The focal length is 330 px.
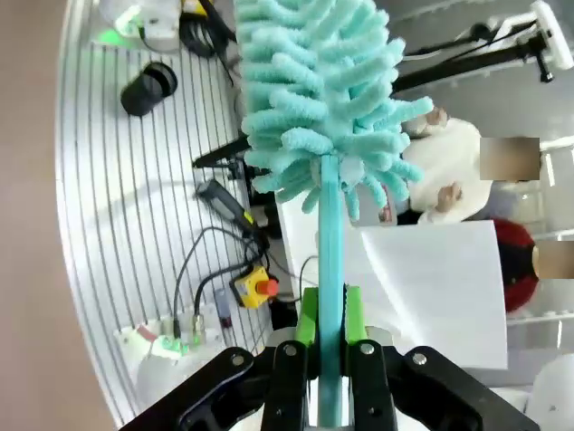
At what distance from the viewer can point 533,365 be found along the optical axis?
6.575 feet

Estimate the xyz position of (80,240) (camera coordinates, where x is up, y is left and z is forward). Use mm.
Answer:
(-43, 364, 500)

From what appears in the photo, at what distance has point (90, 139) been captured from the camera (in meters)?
0.537

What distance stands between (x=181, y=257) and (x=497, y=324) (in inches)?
28.40

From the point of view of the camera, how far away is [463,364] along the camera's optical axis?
804 mm

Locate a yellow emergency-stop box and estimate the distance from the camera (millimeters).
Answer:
(255, 286), 746 millimeters

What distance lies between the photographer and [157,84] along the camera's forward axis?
23.13 inches

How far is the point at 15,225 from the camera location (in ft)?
1.010

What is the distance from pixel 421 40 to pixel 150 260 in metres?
2.453

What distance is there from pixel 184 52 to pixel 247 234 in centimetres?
49.9

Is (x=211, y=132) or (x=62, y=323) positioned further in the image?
(x=211, y=132)

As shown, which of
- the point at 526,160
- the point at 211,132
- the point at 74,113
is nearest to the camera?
the point at 74,113

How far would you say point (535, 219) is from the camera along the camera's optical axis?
200.3cm

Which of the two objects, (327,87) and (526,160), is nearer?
(327,87)

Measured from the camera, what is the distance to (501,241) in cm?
161.6

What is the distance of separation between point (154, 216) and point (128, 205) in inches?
2.46

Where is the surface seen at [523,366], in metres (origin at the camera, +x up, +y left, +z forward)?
(-1.268, -2.007, 2.060)

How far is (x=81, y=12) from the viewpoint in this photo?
51.6 cm
